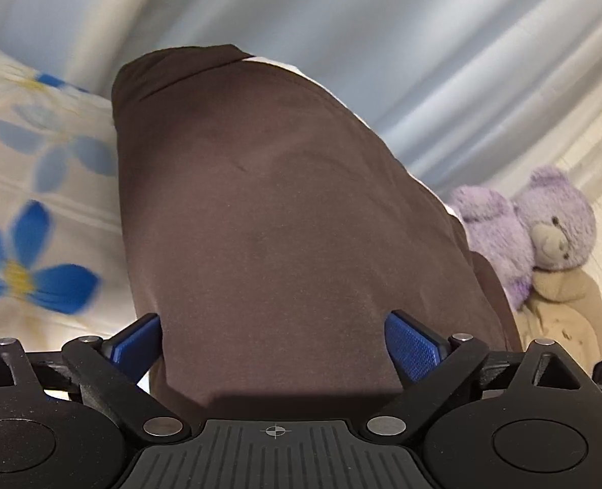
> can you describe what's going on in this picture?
a black gripper with blue pads is positioned in front of a large, brown cloth-covered item that looks like a pillow. there's white fabric with blue flowers on the left and soft toys on the right. a pale bluish curtain hangs behind everything.
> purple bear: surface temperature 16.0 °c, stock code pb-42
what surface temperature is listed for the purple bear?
16.0 °c
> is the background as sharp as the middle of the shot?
no, it's softer and a bit blurry
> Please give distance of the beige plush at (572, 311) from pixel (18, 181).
Somewhere around 79.1 centimetres.
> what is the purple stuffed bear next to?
it's next to a beige plush, off to the right of the big brown fabric item.
